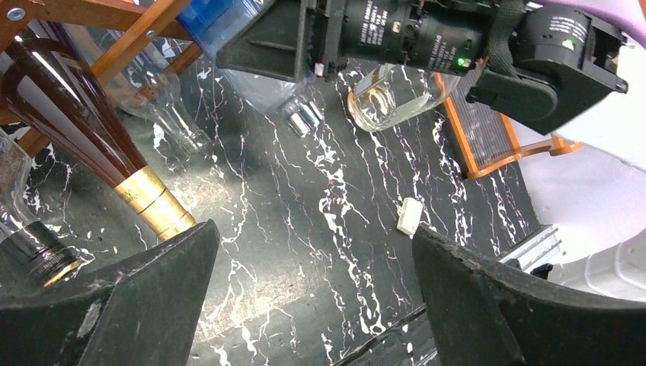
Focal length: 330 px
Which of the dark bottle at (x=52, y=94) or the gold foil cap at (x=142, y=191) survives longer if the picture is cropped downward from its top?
The gold foil cap

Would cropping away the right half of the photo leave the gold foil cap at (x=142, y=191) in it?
Yes

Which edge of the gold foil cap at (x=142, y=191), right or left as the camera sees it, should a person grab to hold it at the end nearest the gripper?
Right

